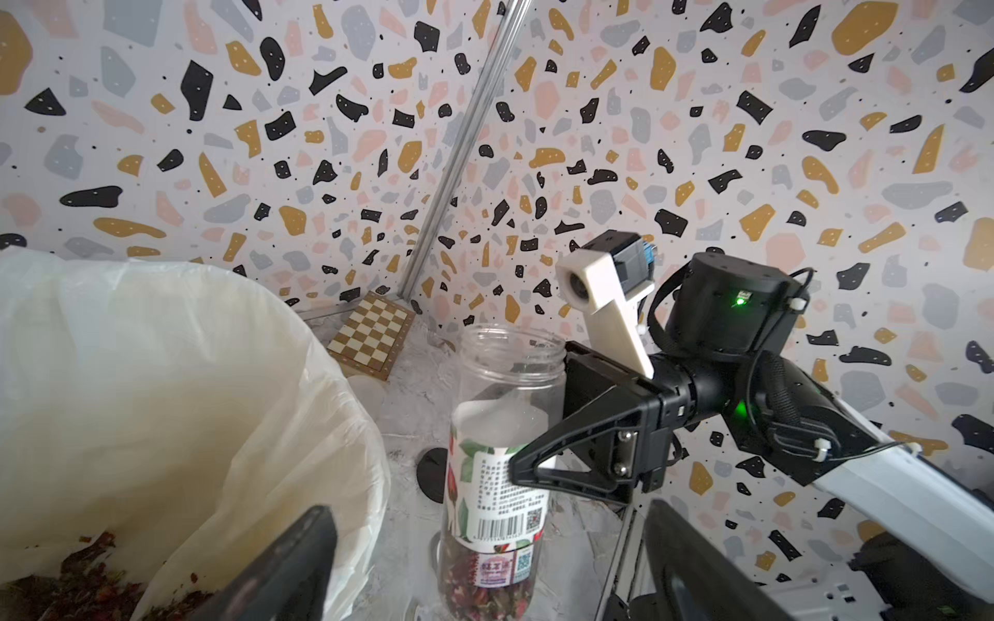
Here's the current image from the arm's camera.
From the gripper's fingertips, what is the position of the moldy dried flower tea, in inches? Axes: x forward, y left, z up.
(4.2, 0.2, -3.6)
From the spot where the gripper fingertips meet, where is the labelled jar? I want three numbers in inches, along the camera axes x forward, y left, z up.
(4.2, -0.2, 0.6)
